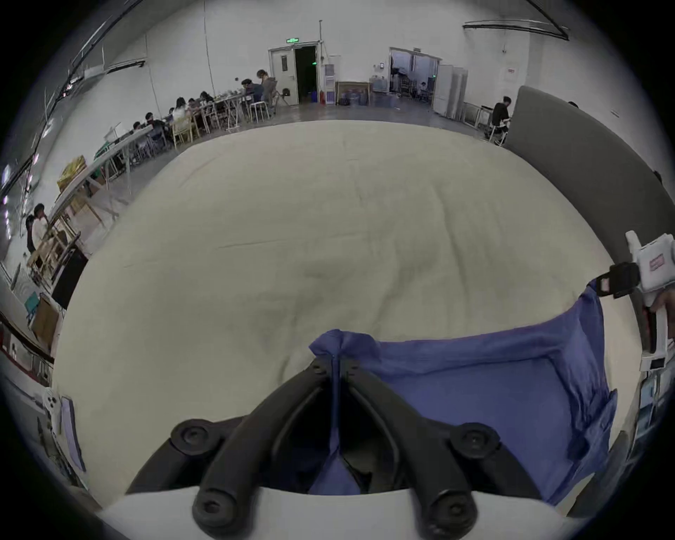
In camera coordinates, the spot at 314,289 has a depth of 23.2 centimetres.
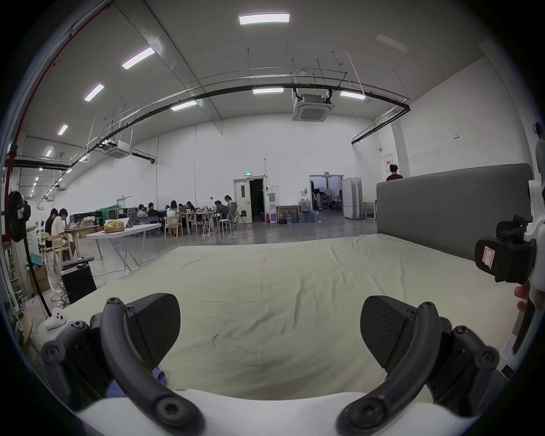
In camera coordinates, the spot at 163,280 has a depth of 66.8 centimetres.
